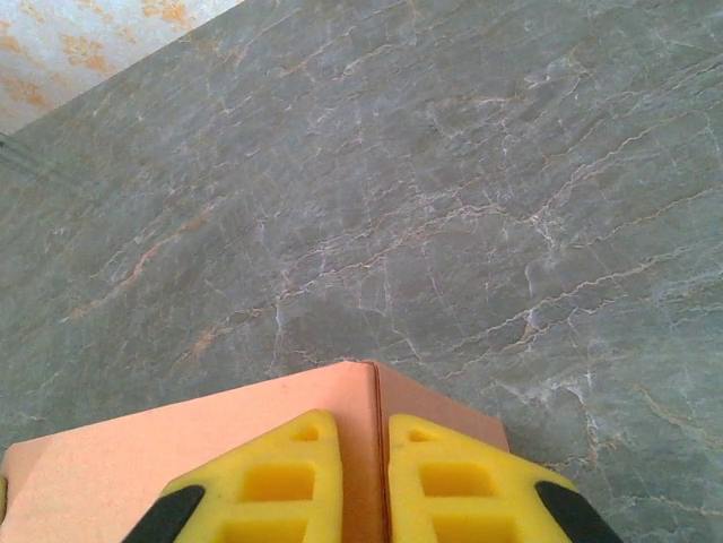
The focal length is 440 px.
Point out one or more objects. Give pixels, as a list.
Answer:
- box (226, 441)

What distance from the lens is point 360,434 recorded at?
0.086 meters

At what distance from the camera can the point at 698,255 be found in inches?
6.31

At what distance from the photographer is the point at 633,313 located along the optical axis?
0.537 ft

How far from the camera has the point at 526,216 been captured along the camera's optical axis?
0.199 meters

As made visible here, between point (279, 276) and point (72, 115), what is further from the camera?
point (72, 115)

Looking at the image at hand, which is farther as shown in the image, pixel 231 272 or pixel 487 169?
pixel 231 272

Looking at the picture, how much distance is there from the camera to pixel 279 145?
1.023 feet

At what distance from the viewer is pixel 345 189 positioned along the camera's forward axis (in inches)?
10.35

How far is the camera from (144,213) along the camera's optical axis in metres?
0.372

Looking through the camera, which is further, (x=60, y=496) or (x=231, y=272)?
(x=231, y=272)

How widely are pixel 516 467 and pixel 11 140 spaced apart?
2.717ft

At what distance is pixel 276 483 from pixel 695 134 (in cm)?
20.1

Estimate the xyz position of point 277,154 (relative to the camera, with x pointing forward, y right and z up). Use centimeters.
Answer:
(31.0, -6.2, 8.0)

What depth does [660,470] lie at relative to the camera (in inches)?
5.63

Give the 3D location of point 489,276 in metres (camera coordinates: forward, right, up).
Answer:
(0.198, 0.055, -0.004)

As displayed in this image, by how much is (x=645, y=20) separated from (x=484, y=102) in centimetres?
7.9

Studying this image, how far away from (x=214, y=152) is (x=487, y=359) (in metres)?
0.274
